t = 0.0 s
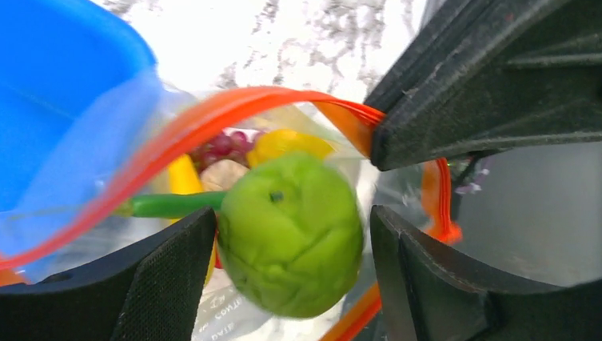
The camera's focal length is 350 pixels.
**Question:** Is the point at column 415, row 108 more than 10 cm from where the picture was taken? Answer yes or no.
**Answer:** no

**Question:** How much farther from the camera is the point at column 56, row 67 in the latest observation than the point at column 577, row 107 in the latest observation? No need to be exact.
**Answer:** 15 cm

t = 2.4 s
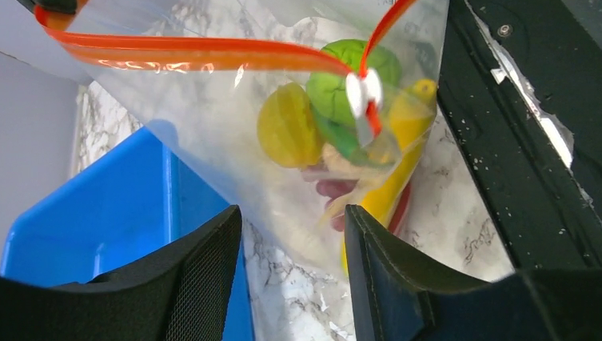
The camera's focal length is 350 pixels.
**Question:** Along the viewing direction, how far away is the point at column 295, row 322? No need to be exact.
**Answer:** 36 cm

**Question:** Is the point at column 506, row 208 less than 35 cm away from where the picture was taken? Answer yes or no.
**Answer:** yes

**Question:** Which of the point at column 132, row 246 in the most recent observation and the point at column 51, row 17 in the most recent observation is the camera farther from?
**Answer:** the point at column 132, row 246 in the most recent observation

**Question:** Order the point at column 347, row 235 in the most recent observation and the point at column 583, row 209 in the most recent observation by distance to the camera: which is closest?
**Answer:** the point at column 347, row 235 in the most recent observation

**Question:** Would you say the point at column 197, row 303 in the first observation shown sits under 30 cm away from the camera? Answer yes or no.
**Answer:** yes

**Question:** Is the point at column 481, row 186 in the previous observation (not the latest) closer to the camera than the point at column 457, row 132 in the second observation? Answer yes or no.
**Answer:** no

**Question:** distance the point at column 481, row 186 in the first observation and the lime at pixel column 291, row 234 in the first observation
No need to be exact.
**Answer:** 44 cm

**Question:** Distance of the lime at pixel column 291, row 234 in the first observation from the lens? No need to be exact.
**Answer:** 12 cm

